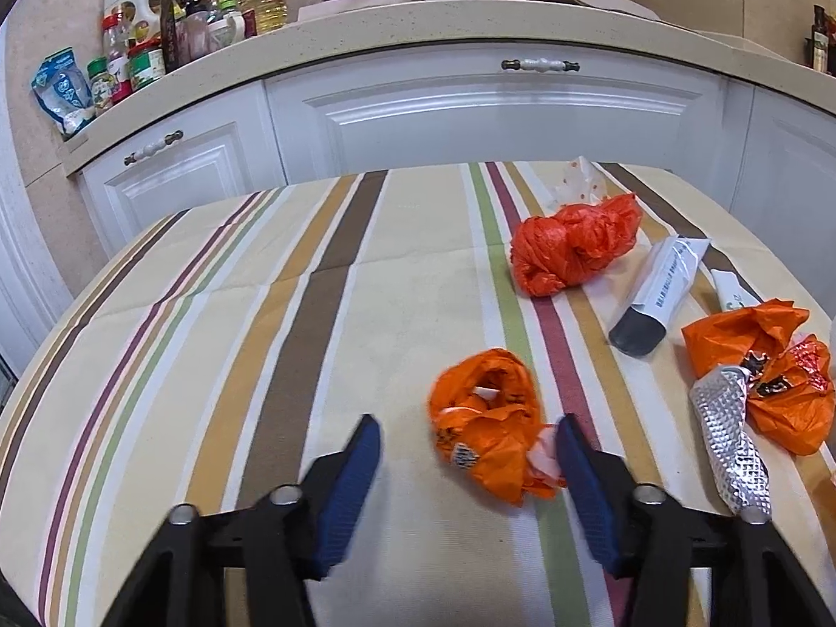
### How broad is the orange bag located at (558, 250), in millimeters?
Around 45 millimeters.

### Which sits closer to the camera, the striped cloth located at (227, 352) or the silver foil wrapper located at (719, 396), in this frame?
The silver foil wrapper.

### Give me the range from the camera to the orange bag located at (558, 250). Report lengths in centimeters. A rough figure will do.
Around 20 centimeters.

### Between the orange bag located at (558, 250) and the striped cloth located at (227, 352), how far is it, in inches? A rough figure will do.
Around 8 inches.

